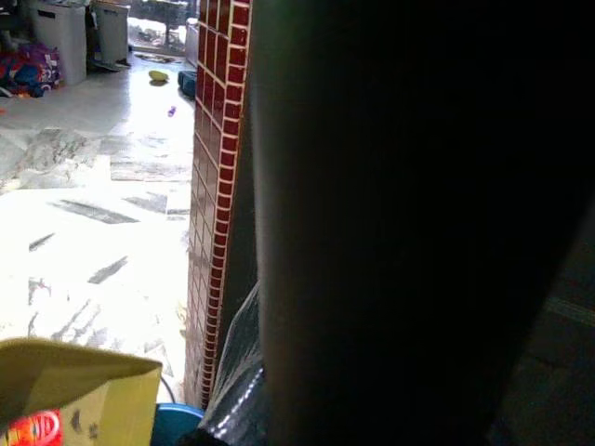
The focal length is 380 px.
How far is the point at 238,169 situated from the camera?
0.410 meters

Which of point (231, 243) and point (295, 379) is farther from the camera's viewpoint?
point (231, 243)

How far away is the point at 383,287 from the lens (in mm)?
61

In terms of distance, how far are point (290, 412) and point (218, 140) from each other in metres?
0.372

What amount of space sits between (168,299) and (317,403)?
1110 mm

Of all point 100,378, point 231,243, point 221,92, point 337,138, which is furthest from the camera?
point 100,378

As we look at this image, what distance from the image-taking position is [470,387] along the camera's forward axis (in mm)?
63

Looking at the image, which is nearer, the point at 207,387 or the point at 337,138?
the point at 337,138

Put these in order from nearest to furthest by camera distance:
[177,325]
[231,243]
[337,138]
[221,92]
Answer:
[337,138]
[221,92]
[231,243]
[177,325]

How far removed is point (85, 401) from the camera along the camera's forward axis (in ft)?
1.811

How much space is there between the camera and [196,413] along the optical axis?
620 millimetres

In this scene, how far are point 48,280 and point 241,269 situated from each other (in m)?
0.872

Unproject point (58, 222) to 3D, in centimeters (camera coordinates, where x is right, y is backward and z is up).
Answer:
(-82.8, -129.9, -1.2)

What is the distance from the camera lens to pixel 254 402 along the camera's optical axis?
7.2 cm

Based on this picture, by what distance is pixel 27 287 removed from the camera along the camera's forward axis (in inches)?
40.98

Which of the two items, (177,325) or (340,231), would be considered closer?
(340,231)

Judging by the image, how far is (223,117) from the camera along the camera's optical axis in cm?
38.4

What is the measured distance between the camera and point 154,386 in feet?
1.874

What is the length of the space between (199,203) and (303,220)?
492 millimetres

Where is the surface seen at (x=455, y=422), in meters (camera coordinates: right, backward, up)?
(0.027, -0.065, -0.035)

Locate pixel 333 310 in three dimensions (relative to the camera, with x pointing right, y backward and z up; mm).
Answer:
(6, -64, -15)

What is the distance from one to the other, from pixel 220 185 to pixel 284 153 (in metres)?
0.372

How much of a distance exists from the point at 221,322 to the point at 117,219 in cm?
100.2
